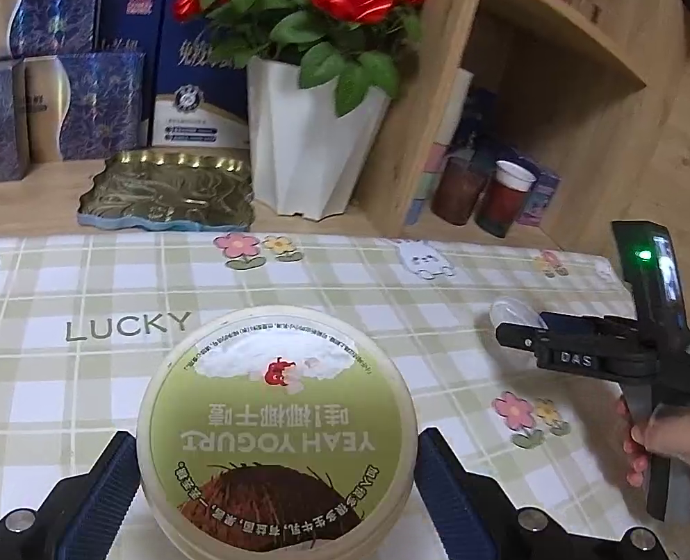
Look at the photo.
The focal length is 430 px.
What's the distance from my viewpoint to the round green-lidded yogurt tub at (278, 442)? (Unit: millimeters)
It's roughly 106 mm from the lens.
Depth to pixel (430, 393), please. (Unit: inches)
Looks like 12 in.
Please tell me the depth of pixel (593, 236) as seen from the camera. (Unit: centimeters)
72 cm or so.
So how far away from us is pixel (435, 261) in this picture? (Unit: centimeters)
That's 48 cm.
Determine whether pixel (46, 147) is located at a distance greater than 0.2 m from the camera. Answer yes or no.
yes
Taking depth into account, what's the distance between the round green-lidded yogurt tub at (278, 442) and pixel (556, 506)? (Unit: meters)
It's about 0.26 m.
